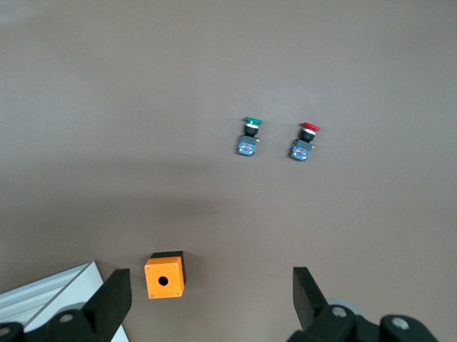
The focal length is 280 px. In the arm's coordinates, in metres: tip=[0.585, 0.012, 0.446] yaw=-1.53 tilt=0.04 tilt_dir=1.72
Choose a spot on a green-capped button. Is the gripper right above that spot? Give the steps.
Green-capped button: at (249, 136)
Going straight down, the gripper lands at: (232, 174)
Gap right in the picture ≈ 0.038 m
Gap up in the picture ≈ 0.083 m
Picture right, in the arm's axes = (cos(yaw), sin(yaw)) = (cos(-1.53), sin(-1.53)) = (0.041, -0.999)
Picture up, in the arm's axes = (-sin(yaw), cos(yaw)) = (0.999, 0.041)
Move = gap right × picture right + gap up × picture up = 0.038 × (0.041, -0.999) + 0.083 × (0.999, 0.041) = (0.084, -0.035) m
Goal = tip + move = (0.585, 0.012) + (0.084, -0.035) = (0.669, -0.023) m
Length of the move = √(0.084² + (-0.035)²) = 0.091 m
Lined up (within 0.02 m)? 0.091 ≥ 0.02, so no
